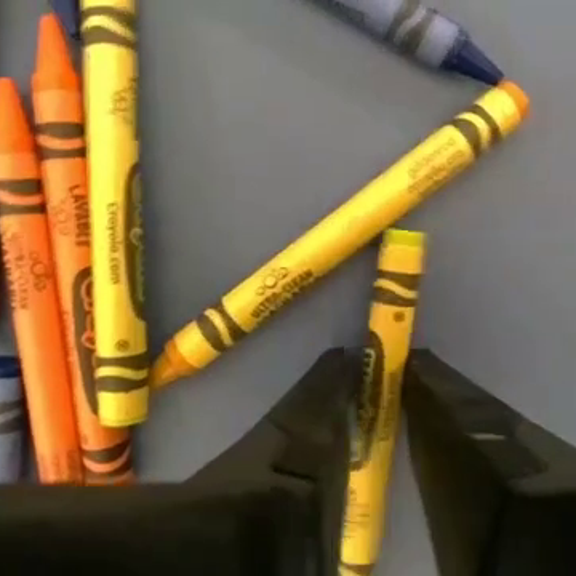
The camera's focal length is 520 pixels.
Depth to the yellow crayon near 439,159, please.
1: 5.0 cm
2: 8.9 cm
2
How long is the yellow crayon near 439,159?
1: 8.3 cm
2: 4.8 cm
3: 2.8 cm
1
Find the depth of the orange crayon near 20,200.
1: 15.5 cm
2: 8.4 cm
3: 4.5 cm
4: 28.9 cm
2
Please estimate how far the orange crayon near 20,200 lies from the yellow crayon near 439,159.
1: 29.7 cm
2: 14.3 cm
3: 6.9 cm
3
